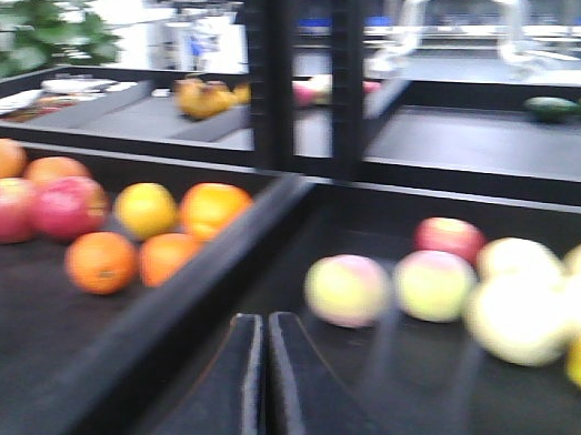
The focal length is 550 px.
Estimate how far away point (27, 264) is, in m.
0.75
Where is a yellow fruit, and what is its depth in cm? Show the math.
Location: (146, 208)
Endpoints: (127, 229), (167, 190)
Apparent size = sqrt((167 - 127)**2 + (229 - 190)**2) = 56 px
Real size ~ 7.8 cm
Depth = focal length * real size / apparent size = 550 * 7.8 / 56 = 76.6 cm
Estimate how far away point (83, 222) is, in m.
0.78
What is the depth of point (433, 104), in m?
1.49
